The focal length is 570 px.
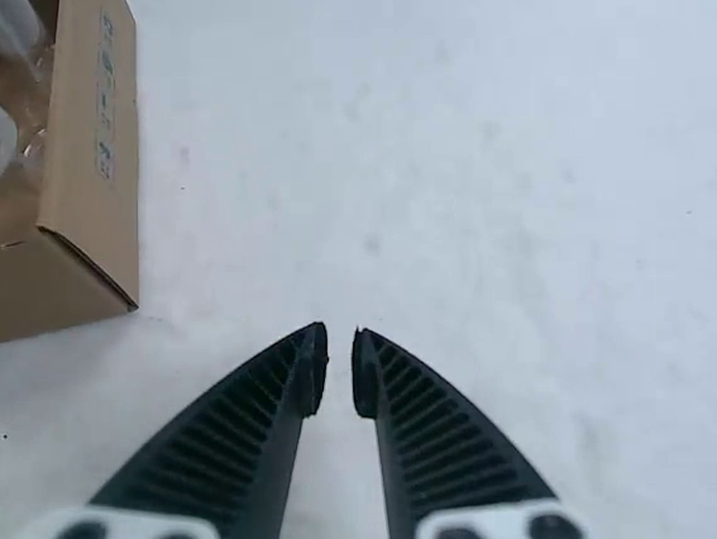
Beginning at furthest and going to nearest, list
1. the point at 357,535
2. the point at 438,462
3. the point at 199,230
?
the point at 199,230, the point at 357,535, the point at 438,462

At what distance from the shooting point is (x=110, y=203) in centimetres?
21.6

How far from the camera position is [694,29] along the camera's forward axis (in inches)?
10.49

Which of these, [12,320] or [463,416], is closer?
[463,416]

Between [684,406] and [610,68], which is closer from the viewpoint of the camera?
[684,406]

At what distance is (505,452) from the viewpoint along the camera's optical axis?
0.315 ft

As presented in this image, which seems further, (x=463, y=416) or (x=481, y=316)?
(x=481, y=316)

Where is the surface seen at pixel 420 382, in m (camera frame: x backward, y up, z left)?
(-0.116, -0.023, -0.013)

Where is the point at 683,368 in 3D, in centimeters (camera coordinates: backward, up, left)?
(-18.7, -3.3, -10.7)

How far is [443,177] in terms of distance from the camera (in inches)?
9.28

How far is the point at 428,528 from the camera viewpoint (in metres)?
0.08

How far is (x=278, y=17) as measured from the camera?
0.991 feet

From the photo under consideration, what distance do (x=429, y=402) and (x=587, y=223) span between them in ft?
0.45

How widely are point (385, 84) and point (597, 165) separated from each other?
0.333 ft

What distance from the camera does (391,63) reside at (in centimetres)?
27.3

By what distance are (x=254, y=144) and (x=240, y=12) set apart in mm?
97

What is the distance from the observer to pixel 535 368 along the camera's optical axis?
192 mm

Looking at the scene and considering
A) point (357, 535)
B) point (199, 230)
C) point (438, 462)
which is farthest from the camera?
point (199, 230)

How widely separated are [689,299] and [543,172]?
0.07m

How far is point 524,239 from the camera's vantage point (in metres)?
0.22

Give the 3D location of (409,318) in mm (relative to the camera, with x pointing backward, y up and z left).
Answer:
(-206, -18, -18)

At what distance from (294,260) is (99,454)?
9.6 centimetres

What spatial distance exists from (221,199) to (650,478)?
0.19 m
